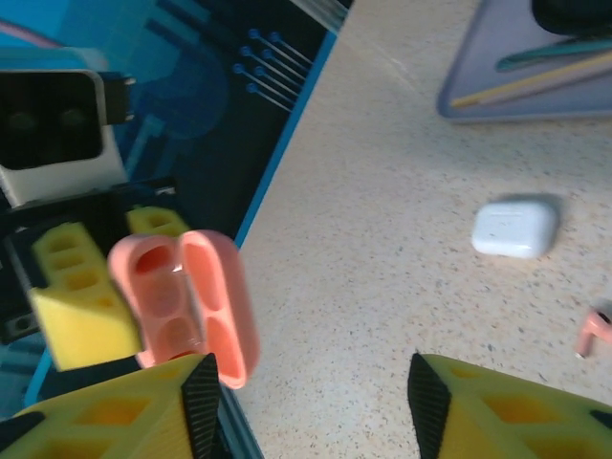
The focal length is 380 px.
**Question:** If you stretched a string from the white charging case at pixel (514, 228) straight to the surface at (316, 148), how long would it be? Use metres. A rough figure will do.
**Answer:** Around 0.40 m.

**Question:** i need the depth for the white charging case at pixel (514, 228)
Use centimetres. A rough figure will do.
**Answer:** Around 28 cm.

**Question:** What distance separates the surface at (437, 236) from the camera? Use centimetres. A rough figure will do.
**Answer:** Around 36 cm.

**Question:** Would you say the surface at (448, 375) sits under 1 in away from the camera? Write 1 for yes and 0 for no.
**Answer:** 0

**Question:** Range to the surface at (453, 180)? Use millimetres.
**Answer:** Around 364 mm.

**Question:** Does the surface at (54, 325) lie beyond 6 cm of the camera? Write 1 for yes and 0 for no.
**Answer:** 1

